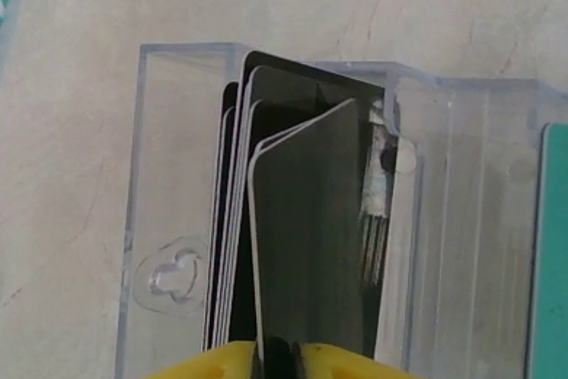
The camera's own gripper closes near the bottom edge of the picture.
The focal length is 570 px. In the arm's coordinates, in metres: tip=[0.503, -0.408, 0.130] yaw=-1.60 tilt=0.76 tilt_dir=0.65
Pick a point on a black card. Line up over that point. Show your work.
Black card: at (313, 229)
Going straight down, the gripper lands at: (340, 345)
Error right in the picture ≈ 0.000 m
Error up in the picture ≈ 0.023 m
Picture right, in the arm's axes = (cos(yaw), sin(yaw)) = (cos(-1.60), sin(-1.60)) = (-0.029, -1.000)
Picture up, in the arm's axes = (-sin(yaw), cos(yaw)) = (1.000, -0.029)
Move = error right × picture right + error up × picture up = 0.000 × (-0.029, -1.000) + 0.023 × (1.000, -0.029) = (0.023, -0.001) m
Goal = tip + move = (0.503, -0.408) + (0.023, -0.001) = (0.526, -0.409) m
Length of the move = √(0.023² + (-0.001)²) = 0.023 m
Lined up to begin with (within 0.02 m)? 0.023 ≥ 0.02, so no
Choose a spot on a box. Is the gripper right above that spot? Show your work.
Box: at (168, 184)
Going straight down, the gripper lands at: (340, 345)
Error right in the picture ≈ -0.114 m
Error up in the picture ≈ 0.040 m
Picture right, in the arm's axes = (cos(yaw), sin(yaw)) = (cos(-1.60), sin(-1.60)) = (-0.029, -1.000)
Picture up, in the arm's axes = (-sin(yaw), cos(yaw)) = (1.000, -0.029)
Move = error right × picture right + error up × picture up = -0.114 × (-0.029, -1.000) + 0.040 × (1.000, -0.029) = (0.043, 0.113) m
Goal = tip + move = (0.503, -0.408) + (0.043, 0.113) = (0.546, -0.295) m
Length of the move = √(0.043² + 0.113²) = 0.121 m
Lined up (within 0.02 m)? 0.121 ≥ 0.02, so no
